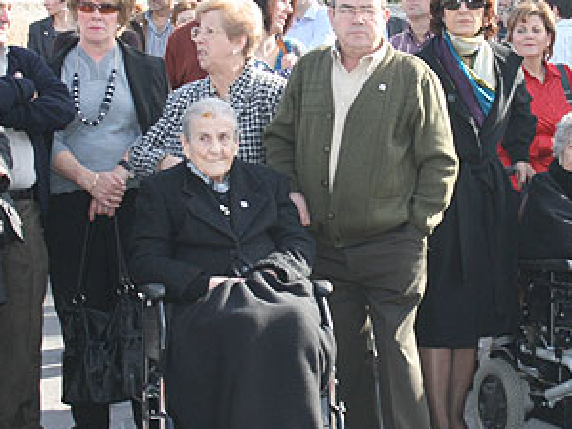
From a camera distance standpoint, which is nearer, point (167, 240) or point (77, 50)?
point (167, 240)

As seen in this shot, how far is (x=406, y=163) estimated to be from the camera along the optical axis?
5234mm

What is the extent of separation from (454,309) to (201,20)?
161cm

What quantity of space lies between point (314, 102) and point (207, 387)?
124cm

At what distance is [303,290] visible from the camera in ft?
16.1

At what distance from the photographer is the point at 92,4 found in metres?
5.82

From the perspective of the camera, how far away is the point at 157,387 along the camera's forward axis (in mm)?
4806

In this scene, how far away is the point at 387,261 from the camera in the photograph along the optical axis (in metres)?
5.19

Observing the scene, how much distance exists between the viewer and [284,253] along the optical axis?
5031mm

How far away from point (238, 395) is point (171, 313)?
18.2 inches

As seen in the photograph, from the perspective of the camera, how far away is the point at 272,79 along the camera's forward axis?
566 cm

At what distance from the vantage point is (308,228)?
5.36 m

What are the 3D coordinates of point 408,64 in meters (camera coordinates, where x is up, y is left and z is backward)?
(0.58, -0.47, -5.29)

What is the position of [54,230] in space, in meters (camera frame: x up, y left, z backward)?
(-0.07, 0.97, -5.87)

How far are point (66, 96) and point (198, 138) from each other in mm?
759

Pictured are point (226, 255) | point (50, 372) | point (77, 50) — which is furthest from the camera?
point (50, 372)

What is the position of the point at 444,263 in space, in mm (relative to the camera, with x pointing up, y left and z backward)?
(-209, -676, -5819)

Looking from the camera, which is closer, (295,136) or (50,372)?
(295,136)

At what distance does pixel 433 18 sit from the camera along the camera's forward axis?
6041 mm

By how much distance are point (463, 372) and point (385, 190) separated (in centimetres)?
122

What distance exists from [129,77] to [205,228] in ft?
3.66

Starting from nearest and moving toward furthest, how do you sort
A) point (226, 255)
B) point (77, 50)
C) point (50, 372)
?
point (226, 255) < point (77, 50) < point (50, 372)
